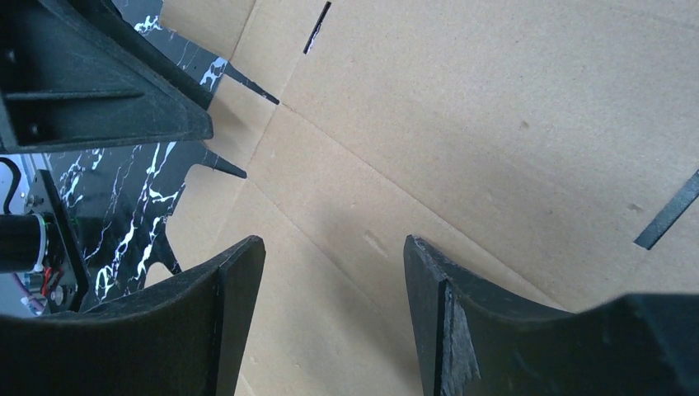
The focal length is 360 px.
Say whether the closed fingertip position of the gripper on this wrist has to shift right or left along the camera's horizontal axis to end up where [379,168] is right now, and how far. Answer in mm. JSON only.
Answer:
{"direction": "right", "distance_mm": 21}

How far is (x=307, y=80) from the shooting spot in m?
0.194

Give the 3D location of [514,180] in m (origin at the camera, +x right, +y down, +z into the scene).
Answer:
(0.061, -0.008, 0.132)

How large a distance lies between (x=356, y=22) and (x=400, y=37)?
1.12 inches

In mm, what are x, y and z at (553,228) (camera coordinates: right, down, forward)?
(71, 9, 124)

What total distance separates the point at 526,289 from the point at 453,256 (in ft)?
0.093

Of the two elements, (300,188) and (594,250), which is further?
(300,188)

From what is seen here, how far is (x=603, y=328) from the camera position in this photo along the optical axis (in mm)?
39

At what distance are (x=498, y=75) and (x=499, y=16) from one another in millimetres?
24

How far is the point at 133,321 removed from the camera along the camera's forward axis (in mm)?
60

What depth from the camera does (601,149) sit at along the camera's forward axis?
0.118 metres

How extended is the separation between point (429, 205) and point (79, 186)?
1.256 ft

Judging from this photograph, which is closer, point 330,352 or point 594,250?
point 594,250

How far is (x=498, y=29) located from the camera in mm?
140

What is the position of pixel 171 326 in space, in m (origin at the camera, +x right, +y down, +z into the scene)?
(-0.036, 0.025, 0.072)

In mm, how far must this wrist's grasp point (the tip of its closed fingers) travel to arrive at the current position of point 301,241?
42

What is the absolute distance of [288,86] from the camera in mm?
203

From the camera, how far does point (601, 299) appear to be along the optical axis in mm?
114

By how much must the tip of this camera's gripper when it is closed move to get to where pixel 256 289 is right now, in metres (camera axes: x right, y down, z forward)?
(-0.028, 0.017, -0.011)

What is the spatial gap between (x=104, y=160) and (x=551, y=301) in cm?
37.9

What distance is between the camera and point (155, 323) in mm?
66

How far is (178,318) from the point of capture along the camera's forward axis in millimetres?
75

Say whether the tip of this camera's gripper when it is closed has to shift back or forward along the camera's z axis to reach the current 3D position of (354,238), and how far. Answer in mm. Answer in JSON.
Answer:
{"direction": "forward", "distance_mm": 20}

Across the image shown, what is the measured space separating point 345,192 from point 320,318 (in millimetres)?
64

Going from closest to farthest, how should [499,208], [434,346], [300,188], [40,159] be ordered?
[434,346] < [499,208] < [300,188] < [40,159]

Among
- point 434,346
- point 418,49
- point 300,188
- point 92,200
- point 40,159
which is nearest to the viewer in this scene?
point 434,346

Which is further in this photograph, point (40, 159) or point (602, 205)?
point (40, 159)
